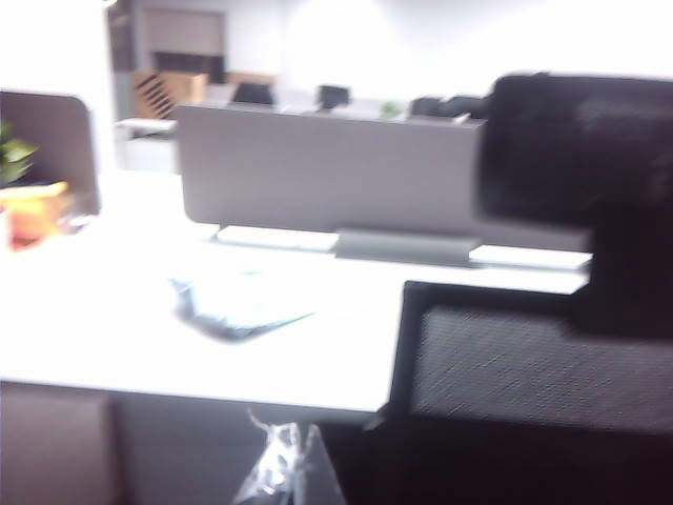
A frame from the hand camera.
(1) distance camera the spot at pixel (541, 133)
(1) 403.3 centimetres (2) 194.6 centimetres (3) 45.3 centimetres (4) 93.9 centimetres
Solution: (3)
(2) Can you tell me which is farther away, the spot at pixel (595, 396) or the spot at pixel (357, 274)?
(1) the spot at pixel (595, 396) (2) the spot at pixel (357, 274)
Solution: (2)
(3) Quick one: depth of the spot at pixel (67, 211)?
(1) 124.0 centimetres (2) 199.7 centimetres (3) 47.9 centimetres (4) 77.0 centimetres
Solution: (1)
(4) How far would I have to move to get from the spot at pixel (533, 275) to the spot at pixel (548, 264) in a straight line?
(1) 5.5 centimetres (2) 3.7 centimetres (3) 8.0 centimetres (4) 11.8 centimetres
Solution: (4)
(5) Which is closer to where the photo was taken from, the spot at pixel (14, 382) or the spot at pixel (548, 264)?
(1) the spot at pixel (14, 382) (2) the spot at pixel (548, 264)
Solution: (1)
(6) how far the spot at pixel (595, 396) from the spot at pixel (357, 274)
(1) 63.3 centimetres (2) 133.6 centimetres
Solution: (1)
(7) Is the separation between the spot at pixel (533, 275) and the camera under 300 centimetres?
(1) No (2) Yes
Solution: (2)
